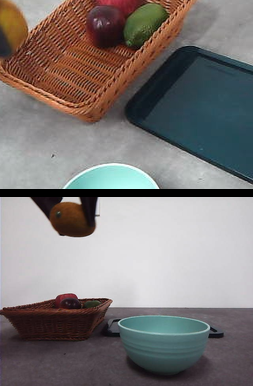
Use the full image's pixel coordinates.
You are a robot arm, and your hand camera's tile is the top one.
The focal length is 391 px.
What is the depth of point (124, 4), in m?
0.608
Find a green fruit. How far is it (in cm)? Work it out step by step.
Pixel: (143, 24)
Edge pixels: (124, 41), (161, 5)
Span in pixels = sqrt((161 - 124)^2 + (41 - 5)^2) = 52 px
Real span ≈ 7.4 cm
Distance = focal length * real span / span in pixels = 391 * 7.4 / 52 = 55.6 cm
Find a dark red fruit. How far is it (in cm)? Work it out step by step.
Pixel: (104, 24)
Edge pixels: (106, 5), (106, 48)
Span in pixels = 48 - 5 = 43 px
Real span ≈ 6.1 cm
Distance = focal length * real span / span in pixels = 391 * 6.1 / 43 = 55.5 cm
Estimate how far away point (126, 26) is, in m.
0.574
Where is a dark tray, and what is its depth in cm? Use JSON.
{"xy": [245, 123], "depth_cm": 48.9}
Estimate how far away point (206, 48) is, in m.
0.587
